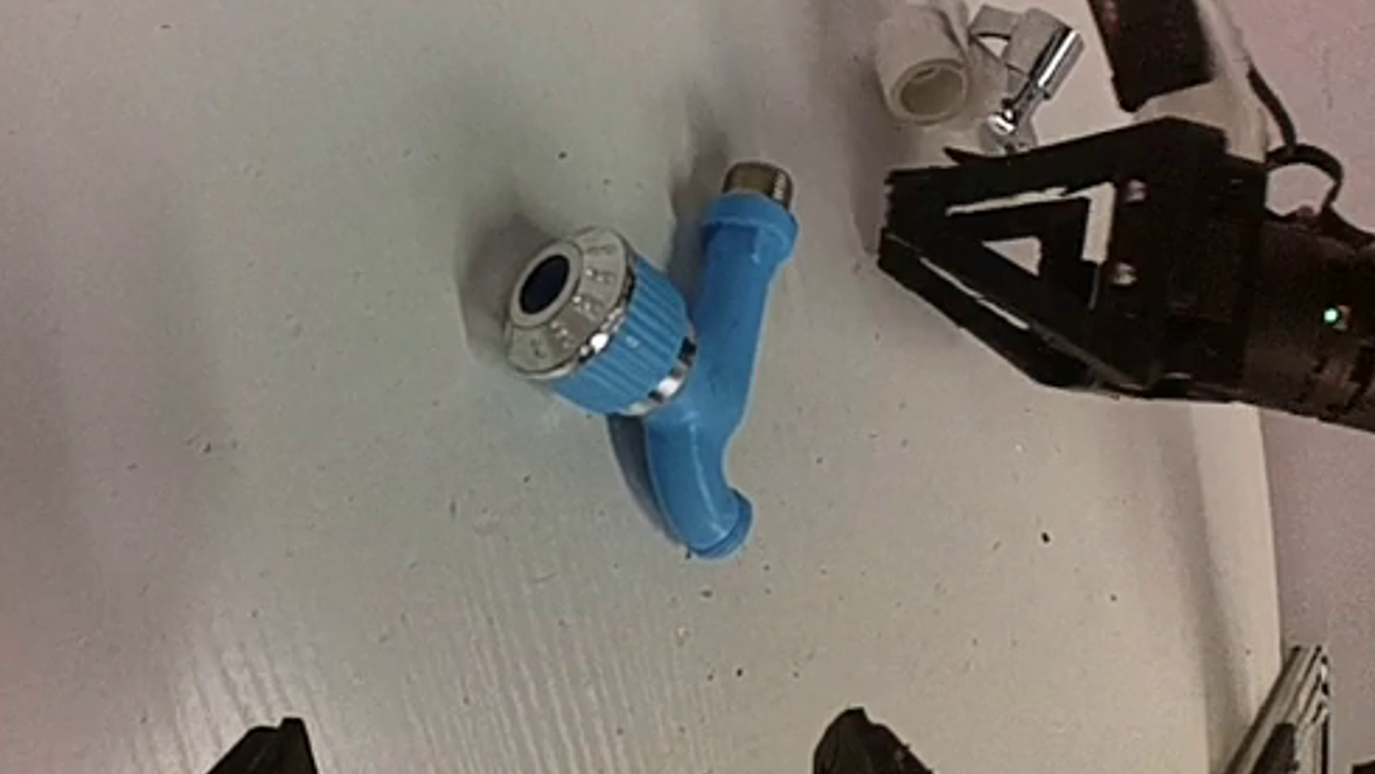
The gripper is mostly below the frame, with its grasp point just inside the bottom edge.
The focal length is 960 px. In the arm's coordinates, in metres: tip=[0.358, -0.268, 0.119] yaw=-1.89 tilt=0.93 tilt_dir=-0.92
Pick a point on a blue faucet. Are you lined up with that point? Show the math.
Blue faucet: at (599, 329)
Going straight down, the gripper lands at: (250, 656)
Offset right in the picture ≈ 0.066 m
Offset up in the picture ≈ 0.074 m
Picture right, in the arm's axes = (cos(yaw), sin(yaw)) = (cos(-1.89), sin(-1.89)) = (-0.314, -0.949)
Picture up, in the arm's axes = (-sin(yaw), cos(yaw)) = (0.949, -0.314)
Move = offset right * picture right + offset up * picture up = 0.066 * (-0.314, -0.949) + 0.074 * (0.949, -0.314) = (0.050, -0.086) m
Goal = tip + move = (0.358, -0.268) + (0.050, -0.086) = (0.408, -0.354) m
Length of the move = sqrt(0.050^2 + (-0.086)^2) = 0.099 m
Lined up (within 0.02 m)? 0.099 >= 0.02, so no
